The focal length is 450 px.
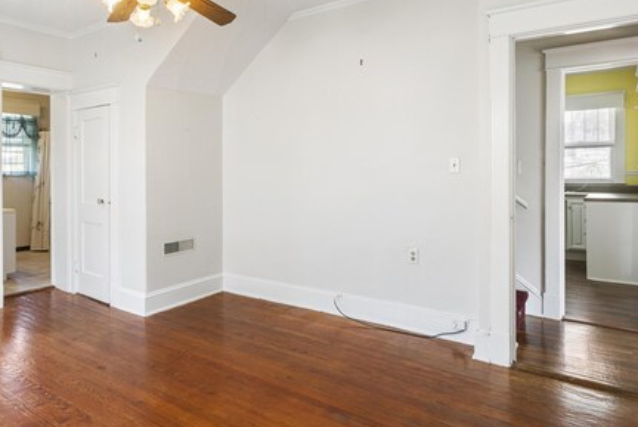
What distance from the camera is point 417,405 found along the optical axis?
8.52ft

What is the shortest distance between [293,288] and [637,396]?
2490 mm

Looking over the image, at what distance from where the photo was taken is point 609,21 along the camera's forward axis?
8.84ft

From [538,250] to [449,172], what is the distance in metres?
1.28

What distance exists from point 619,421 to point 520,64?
9.22ft

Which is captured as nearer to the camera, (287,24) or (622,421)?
(622,421)

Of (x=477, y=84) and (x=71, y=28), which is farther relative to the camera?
(x=71, y=28)

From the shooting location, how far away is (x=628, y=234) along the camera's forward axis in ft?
17.1

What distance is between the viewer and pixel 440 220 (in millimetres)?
3560

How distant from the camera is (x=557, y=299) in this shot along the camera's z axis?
411 centimetres

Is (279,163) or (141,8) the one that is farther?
(279,163)

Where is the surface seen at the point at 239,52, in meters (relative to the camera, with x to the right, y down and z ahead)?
(-0.75, -1.52, 4.09)

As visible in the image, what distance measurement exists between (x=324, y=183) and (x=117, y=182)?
1911 mm

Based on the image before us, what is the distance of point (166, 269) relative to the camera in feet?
13.3

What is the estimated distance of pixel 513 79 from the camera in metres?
3.02

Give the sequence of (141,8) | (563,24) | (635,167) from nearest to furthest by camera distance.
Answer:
(141,8), (563,24), (635,167)

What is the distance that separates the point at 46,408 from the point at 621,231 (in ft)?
18.0

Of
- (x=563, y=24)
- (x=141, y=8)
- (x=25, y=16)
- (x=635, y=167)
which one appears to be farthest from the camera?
(x=635, y=167)

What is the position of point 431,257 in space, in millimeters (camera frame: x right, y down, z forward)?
(837, 324, 3622)

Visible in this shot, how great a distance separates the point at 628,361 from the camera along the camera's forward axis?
3.27 metres

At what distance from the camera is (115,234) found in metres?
4.04

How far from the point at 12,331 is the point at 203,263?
1722 mm

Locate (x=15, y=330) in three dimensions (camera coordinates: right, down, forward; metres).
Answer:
(-2.43, 0.94, 3.42)
